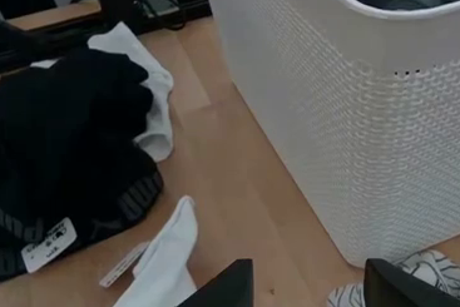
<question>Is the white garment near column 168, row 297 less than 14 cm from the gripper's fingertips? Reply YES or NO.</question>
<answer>NO.</answer>
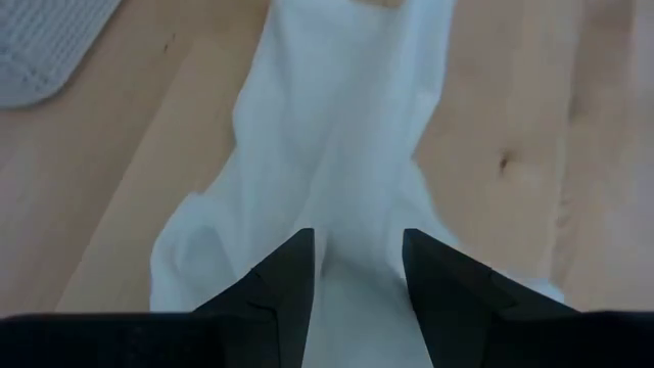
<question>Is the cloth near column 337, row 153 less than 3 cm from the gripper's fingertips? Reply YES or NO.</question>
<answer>NO.</answer>
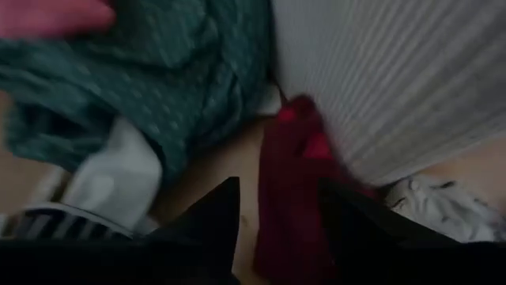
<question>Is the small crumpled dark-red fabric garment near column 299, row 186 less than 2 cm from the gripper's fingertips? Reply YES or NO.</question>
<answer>NO.</answer>
